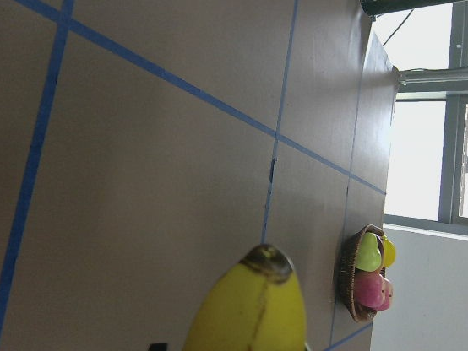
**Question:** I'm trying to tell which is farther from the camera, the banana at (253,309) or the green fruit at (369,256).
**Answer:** The green fruit.

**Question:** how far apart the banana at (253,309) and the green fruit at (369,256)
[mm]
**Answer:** 871 mm.

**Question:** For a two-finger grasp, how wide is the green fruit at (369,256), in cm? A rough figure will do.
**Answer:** 5 cm.

